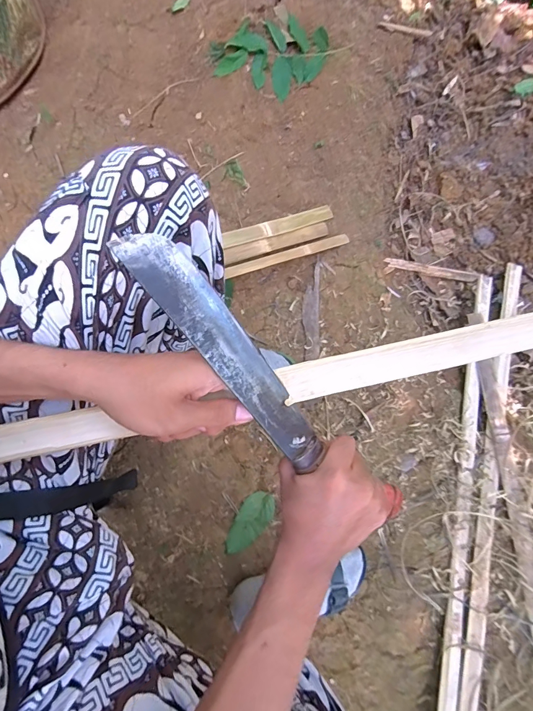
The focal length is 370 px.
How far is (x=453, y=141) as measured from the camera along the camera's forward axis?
3.304 feet

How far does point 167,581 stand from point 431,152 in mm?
1184

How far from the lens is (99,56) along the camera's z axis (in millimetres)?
965

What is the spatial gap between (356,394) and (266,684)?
0.566 m

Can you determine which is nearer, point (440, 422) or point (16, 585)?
point (16, 585)

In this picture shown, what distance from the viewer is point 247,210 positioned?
0.844 meters

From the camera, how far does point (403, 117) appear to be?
98.6cm

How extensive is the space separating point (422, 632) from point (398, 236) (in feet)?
2.735

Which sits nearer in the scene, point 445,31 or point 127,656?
point 127,656

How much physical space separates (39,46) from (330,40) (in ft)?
2.468

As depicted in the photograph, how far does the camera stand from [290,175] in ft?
2.845

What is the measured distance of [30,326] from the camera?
0.304m

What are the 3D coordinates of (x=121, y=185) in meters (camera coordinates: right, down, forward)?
(-0.111, -0.130, 0.286)

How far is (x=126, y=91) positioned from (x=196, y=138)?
238 mm

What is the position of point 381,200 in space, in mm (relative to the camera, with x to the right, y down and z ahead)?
(279, -375, 905)

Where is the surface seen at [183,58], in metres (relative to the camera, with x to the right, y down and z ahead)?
(-0.209, -0.742, 0.933)

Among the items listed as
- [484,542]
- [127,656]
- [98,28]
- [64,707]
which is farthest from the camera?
[98,28]

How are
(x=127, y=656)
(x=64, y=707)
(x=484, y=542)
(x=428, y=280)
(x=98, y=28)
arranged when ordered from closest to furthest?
(x=64, y=707) < (x=127, y=656) < (x=484, y=542) < (x=428, y=280) < (x=98, y=28)

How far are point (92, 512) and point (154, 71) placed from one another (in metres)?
1.022

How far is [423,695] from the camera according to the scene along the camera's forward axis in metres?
0.676

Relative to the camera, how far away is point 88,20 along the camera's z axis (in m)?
1.011

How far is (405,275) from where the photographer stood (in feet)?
2.914

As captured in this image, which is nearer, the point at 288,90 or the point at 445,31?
the point at 288,90
